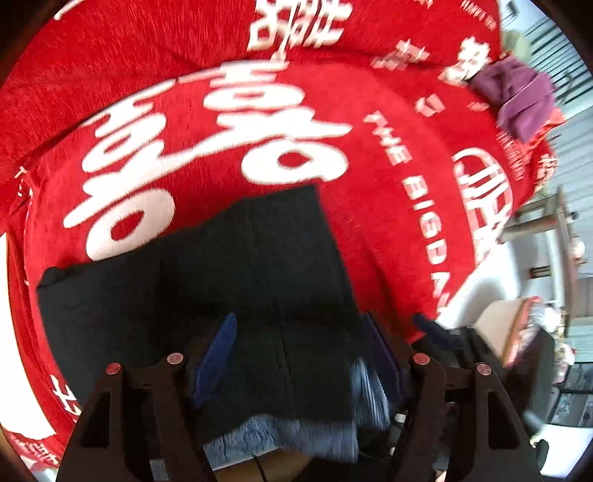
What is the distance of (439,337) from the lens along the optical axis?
0.595 feet

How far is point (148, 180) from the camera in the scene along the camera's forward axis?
207 millimetres

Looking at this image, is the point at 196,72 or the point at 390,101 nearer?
the point at 196,72

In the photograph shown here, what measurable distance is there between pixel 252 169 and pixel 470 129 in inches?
22.34

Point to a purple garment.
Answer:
(519,100)

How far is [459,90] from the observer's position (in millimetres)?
478

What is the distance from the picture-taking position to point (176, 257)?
17.8 cm

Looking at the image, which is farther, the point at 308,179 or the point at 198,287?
the point at 308,179

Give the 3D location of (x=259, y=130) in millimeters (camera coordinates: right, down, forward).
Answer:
(-47, -148, 248)

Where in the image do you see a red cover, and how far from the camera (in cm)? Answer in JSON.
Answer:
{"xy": [389, 207], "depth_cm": 26.2}

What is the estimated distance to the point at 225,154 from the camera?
23.2 centimetres

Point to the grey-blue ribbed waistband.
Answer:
(297, 433)

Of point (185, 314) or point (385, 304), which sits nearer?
point (185, 314)

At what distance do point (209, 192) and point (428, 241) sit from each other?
27.8 centimetres

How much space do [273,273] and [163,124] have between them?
253mm

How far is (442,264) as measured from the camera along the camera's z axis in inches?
11.08

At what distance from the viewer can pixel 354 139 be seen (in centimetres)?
27.7

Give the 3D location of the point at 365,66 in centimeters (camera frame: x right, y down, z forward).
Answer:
(15.3, -42.2, 37.6)

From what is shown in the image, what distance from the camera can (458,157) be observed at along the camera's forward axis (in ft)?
1.222

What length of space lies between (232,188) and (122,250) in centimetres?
13.4
